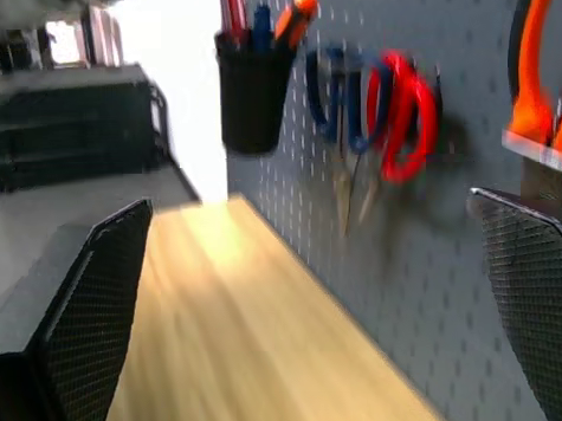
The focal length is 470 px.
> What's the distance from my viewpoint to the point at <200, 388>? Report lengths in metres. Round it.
0.42
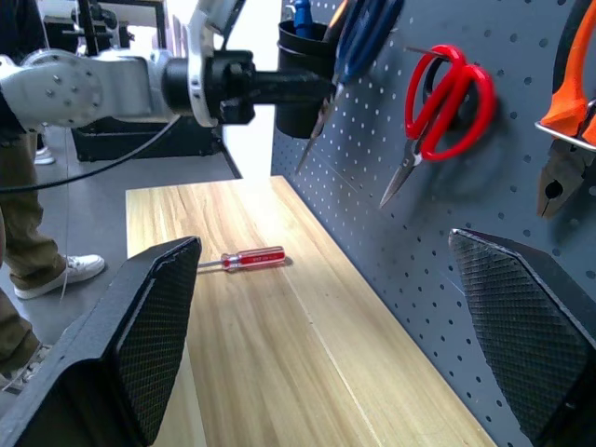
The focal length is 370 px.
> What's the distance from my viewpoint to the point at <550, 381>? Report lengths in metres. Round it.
0.07
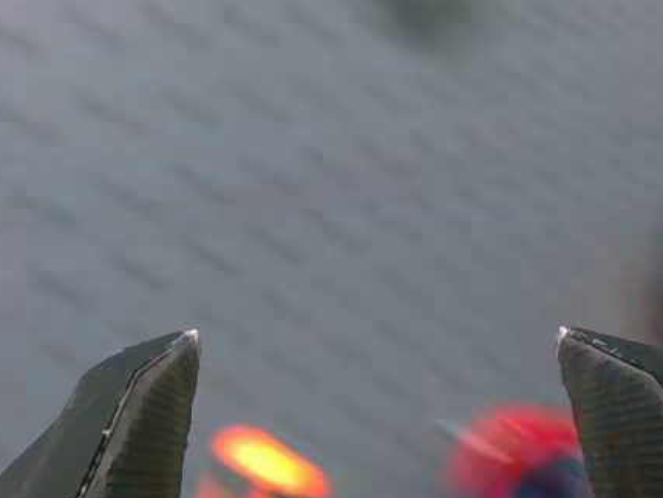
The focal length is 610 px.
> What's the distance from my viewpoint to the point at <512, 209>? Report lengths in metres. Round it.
0.28
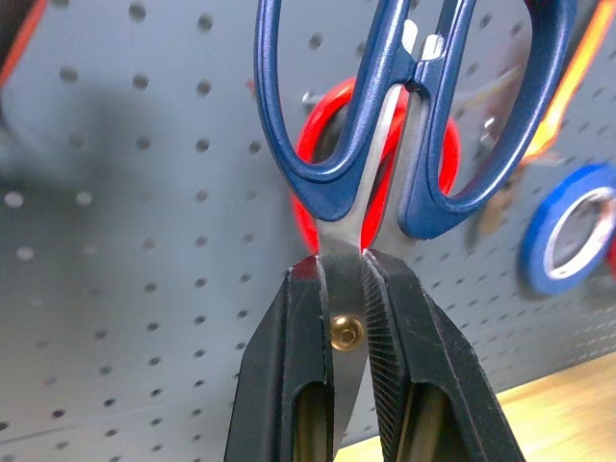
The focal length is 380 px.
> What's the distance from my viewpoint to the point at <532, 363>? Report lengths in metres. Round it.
0.40
